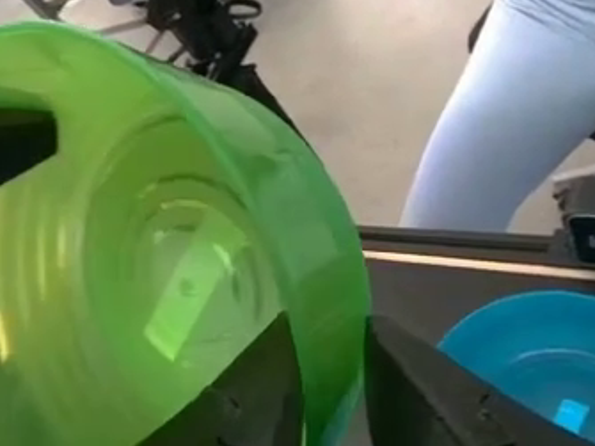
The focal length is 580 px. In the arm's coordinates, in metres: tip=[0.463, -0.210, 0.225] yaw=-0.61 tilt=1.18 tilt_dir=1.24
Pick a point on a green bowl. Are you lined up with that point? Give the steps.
Green bowl: at (173, 233)
Going straight down, the gripper lands: below the image
Error right in the image ~ -0.044 m
Error up in the image ~ 0.045 m
Image right, in the arm's axes = (cos(yaw), sin(yaw)) = (cos(-0.61), sin(-0.61)) = (0.820, -0.573)
Image up, in the arm's axes = (-sin(yaw), cos(yaw)) = (0.573, 0.820)
Move = error right * image right + error up * image up = -0.044 * (0.820, -0.573) + 0.045 * (0.573, 0.820) = (-0.010, 0.062) m
Goal = tip + move = (0.463, -0.210) + (-0.010, 0.062) = (0.453, -0.148) m
Length of the move = sqrt((-0.010)**2 + 0.062**2) = 0.063 m
Lined up (within 0.02 m)? 0.063 >= 0.02, so no
